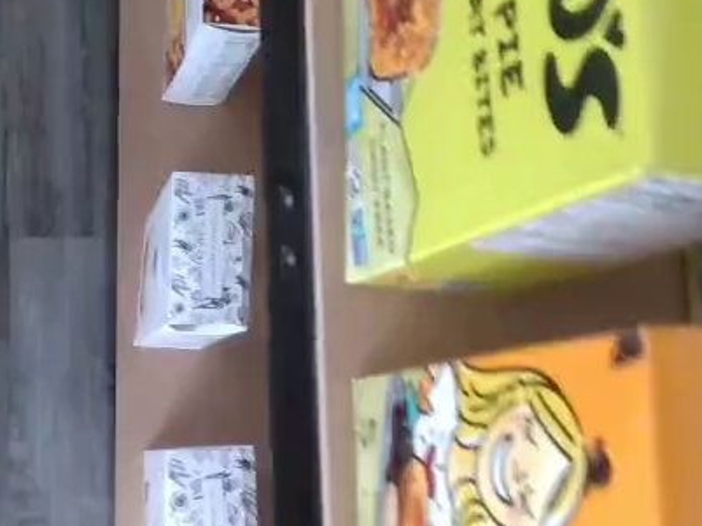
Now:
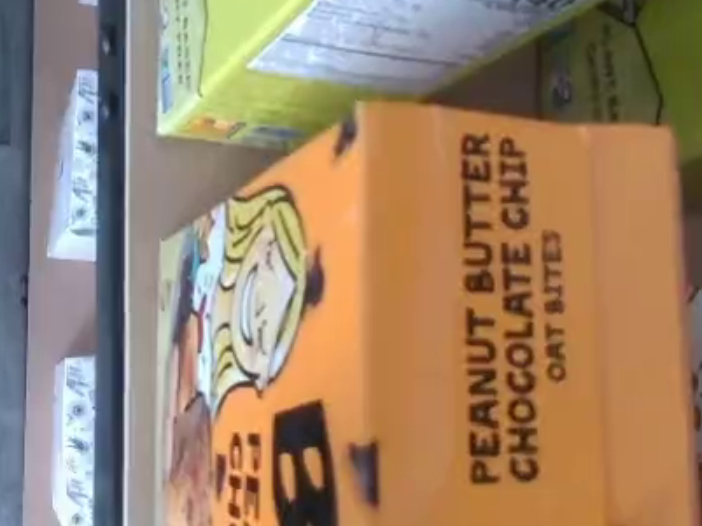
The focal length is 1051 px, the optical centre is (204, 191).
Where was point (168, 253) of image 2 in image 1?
[365, 393]
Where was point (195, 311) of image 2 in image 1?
[418, 457]
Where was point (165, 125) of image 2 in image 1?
[357, 275]
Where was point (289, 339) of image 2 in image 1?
[567, 510]
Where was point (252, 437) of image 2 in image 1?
out of view
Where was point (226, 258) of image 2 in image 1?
[462, 419]
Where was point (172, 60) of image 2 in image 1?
[368, 223]
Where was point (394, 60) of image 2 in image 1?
[603, 246]
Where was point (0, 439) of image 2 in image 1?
out of view
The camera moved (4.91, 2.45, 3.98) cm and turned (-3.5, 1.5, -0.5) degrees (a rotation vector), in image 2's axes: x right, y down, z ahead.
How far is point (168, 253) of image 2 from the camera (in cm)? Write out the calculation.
In image 1: (365, 393)
Lens distortion: small
With the camera's turn undone = (365, 393) rotated by (3.5, -1.5, 0.5) degrees = (334, 328)
Disparity in x = 334 - 168 = 166 px
Pixels from centre = 334 - 204 = 130 px
Depth = (focal length * move right - pixels from centre * move ahead) / disparity = (1051 * 4.91 - 130 * 3.98) / 166 = (5160.41 - 517.4) / 166 = 4643.01 / 166 = 28.0 cm
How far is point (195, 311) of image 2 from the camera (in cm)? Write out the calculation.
In image 1: (418, 457)
Lens distortion: small
With the camera's turn undone = (418, 457) rotated by (3.5, -1.5, 0.5) degrees = (385, 390)
Disparity in x = 385 - 195 = 190 px
Pixels from centre = 385 - 204 = 181 px
Depth = (focal length * move right - pixels from centre * move ahead) / disparity = (1051 * 4.91 - 181 * 3.98) / 190 = (5160.41 - 720.38) / 190 = 4440.03 / 190 = 23.4 cm
